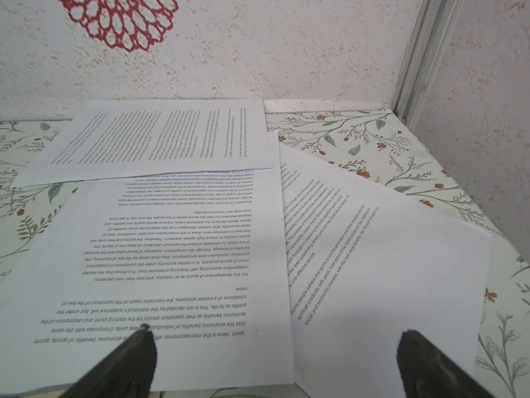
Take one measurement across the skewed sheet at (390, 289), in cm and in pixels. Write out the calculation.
Actual size ~ 15.9 cm
Edges: (289, 289), (484, 289)
Apparent size = 484 - 289 = 195 px
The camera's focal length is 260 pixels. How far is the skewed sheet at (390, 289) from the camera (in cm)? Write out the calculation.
Distance = focal length * actual size / apparent size = 260 * 15.9 / 195 = 21.2 cm
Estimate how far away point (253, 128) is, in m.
0.387
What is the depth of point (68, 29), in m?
0.375
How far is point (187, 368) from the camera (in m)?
0.164
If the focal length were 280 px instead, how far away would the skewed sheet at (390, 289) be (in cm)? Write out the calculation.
Distance = focal length * actual size / apparent size = 280 * 15.9 / 195 = 22.8 cm
